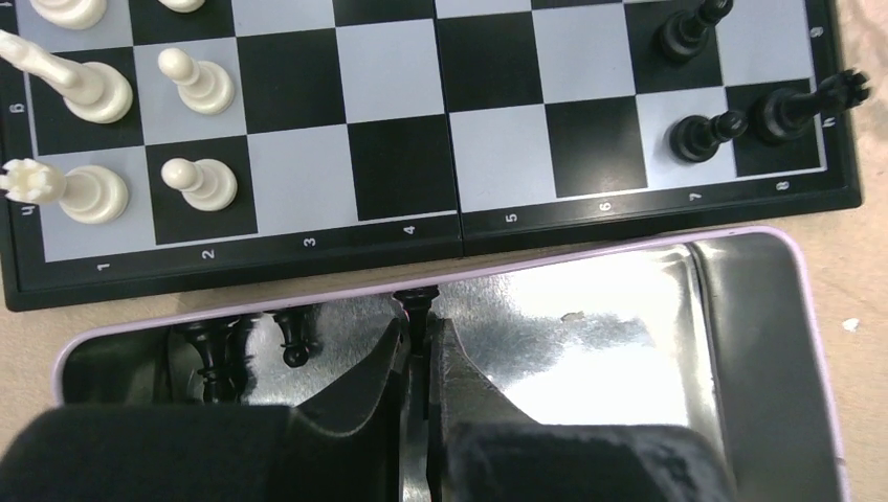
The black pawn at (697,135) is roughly 1.3 cm across.
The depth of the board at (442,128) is 14.5 cm.
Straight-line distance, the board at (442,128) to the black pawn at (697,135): 8.3 cm.
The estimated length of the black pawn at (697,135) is 2.1 cm.
